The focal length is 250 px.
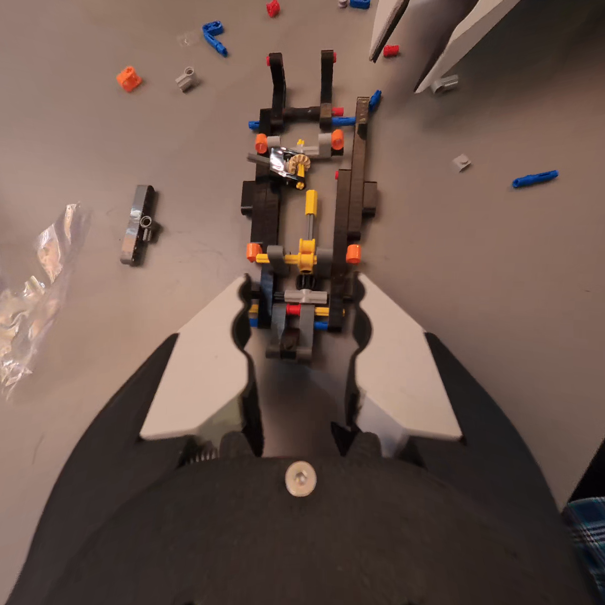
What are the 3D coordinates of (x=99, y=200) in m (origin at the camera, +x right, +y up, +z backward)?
(-0.140, 0.070, -0.175)

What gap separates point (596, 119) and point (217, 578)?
0.285 meters

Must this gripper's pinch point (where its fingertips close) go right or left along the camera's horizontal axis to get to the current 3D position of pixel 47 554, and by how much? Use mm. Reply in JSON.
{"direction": "left", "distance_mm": 44}

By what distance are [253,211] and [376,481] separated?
0.147 m

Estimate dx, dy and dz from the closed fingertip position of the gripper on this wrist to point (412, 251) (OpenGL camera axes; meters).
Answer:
(0.067, 0.016, -0.002)

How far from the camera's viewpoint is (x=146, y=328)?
0.508 feet

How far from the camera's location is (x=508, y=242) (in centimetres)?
15.1

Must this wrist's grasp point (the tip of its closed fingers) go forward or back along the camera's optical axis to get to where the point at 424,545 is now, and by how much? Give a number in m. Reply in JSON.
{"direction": "back", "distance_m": 0.111}

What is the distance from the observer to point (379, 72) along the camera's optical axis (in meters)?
0.181

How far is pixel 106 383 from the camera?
0.150 m

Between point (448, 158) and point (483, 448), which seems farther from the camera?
point (448, 158)

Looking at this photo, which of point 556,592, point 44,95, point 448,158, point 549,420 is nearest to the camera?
point 556,592

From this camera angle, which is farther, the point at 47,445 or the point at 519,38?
the point at 519,38

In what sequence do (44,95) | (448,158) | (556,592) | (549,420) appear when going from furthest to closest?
(44,95), (448,158), (549,420), (556,592)

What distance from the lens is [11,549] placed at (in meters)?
0.135

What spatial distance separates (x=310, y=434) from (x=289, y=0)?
0.315 metres

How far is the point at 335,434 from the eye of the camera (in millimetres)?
136

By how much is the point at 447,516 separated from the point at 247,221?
0.162 metres

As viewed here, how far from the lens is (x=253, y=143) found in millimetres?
176

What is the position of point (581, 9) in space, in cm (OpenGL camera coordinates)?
(19.7, 20.7, -17.9)

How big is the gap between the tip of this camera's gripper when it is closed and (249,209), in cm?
5.5

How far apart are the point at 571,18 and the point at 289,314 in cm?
28.8

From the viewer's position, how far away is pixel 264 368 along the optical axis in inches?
5.75

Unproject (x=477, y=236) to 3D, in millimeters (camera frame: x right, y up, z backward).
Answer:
(106, 40, -153)

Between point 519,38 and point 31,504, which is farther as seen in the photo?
point 519,38

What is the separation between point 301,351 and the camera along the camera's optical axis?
0.426ft

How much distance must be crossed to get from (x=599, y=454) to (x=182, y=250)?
313 mm
